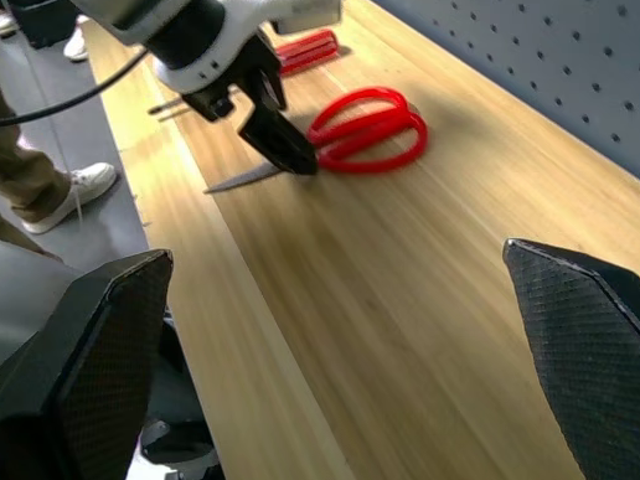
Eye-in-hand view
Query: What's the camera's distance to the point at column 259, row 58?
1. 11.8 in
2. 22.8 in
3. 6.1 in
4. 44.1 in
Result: 1
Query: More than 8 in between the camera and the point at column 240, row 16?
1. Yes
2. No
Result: 1
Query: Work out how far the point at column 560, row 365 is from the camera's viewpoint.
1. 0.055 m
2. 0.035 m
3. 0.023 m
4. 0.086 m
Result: 4
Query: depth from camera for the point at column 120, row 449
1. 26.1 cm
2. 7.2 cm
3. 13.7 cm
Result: 2
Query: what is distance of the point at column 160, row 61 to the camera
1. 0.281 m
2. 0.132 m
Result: 1
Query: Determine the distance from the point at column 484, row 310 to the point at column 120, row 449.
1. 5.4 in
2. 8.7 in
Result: 2
